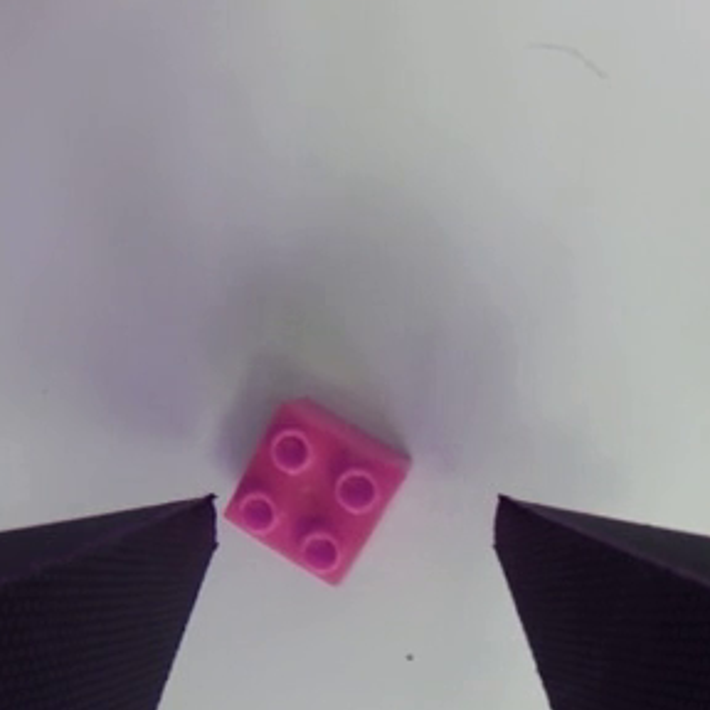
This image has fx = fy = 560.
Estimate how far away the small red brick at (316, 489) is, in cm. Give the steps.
True size ~ 3.2 cm
Endpoints: (253, 453), (376, 524)
Apparent size = sqrt((376 - 253)**2 + (524 - 453)**2) = 142 px
Depth = focal length * true size / apparent size = 560 * 3.2 / 142 = 12.6 cm
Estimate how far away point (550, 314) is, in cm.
13.0
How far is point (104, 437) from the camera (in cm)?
14.8
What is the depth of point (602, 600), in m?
0.075
